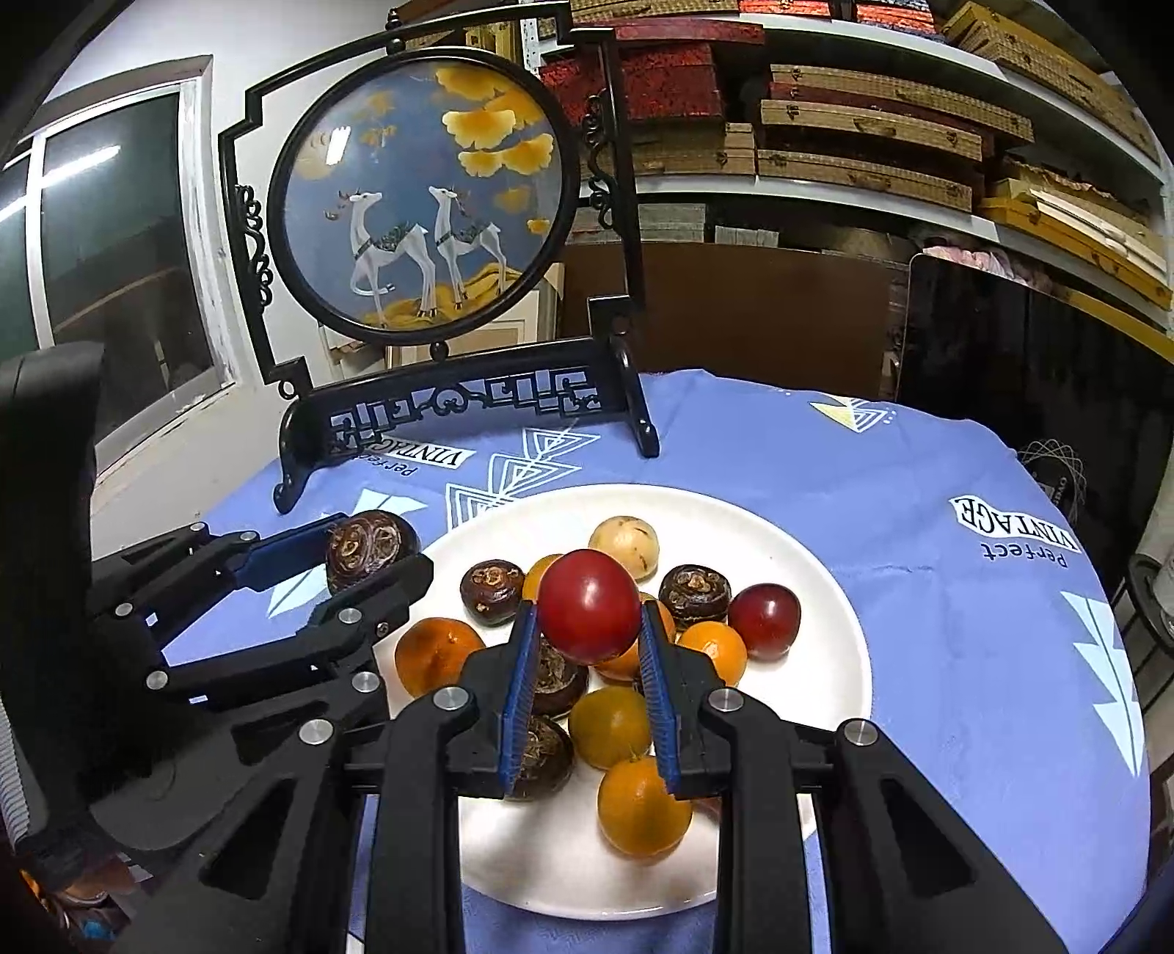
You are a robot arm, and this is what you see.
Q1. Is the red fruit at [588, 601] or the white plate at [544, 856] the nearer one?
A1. The red fruit is closest.

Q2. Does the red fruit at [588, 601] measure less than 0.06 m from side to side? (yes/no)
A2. yes

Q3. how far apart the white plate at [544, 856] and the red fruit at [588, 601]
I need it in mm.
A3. About 125 mm, straight-line.

